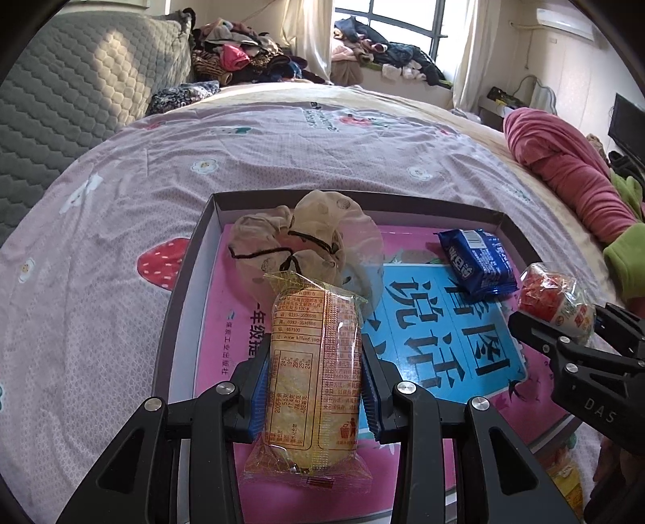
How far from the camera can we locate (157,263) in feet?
0.55

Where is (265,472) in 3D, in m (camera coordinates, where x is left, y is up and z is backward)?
(0.020, -0.076, -0.073)

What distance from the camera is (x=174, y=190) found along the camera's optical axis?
0.22 meters

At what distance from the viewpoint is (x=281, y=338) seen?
0.332 ft

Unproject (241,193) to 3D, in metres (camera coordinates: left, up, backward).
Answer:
(0.061, 0.065, -0.182)

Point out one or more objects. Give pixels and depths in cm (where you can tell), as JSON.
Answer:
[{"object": "beige drawstring pouch", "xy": [298, 238], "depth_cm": 14.0}, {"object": "yellow wrapped snack cake", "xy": [315, 363], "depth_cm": 9.5}, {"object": "shallow dark box", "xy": [403, 198], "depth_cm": 20.6}, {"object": "grey quilted headboard", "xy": [61, 89]}, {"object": "blue snack packet", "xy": [476, 262], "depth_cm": 16.6}, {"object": "green cloth", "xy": [629, 258]}]

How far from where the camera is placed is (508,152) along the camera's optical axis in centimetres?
63.3

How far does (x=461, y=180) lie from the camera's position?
0.30m

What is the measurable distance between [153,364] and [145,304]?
4.7 centimetres

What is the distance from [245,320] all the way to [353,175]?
199 mm

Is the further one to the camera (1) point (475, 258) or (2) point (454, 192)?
(2) point (454, 192)

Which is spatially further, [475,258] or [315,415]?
[475,258]

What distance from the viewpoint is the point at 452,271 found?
18.9 centimetres

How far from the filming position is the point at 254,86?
954mm

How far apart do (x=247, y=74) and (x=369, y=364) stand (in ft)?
5.32

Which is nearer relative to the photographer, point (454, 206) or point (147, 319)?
point (147, 319)

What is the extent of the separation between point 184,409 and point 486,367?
0.17m

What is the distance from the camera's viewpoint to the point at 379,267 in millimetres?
161
